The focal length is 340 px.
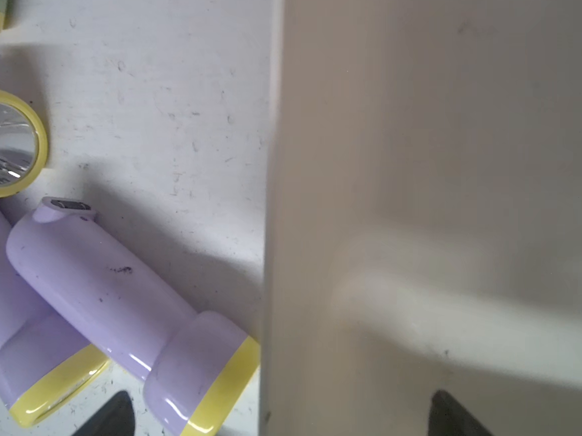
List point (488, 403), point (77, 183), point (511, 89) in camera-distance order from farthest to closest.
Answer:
point (77, 183)
point (488, 403)
point (511, 89)

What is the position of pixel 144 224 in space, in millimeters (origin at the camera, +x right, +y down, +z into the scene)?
(-72, 3, 163)

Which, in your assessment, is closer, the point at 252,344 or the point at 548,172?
the point at 548,172

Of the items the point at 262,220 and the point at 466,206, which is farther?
the point at 262,220

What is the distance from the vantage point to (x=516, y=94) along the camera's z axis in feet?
0.38

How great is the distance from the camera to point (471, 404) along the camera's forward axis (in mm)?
140

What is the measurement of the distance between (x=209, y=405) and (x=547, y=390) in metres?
0.13

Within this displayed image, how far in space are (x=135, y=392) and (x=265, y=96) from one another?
16.6 centimetres

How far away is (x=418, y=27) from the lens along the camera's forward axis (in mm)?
118

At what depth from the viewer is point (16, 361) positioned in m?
0.14

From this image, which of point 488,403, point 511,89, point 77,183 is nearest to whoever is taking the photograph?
point 511,89

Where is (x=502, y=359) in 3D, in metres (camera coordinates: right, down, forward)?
(0.082, 0.052, 0.134)

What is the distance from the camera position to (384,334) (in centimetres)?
14.3

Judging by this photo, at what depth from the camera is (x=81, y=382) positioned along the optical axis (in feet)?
0.52

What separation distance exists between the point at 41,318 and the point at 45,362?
0.02 m

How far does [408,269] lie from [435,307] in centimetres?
1.8

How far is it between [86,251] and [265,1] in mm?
120

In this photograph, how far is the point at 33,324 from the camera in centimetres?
15.3

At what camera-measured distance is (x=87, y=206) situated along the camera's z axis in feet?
0.54

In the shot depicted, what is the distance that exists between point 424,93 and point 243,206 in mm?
82

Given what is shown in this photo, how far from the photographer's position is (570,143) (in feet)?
0.38

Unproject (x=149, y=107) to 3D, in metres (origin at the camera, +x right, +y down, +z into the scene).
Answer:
(-0.064, -0.047, 0.151)

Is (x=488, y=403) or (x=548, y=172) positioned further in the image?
(x=488, y=403)
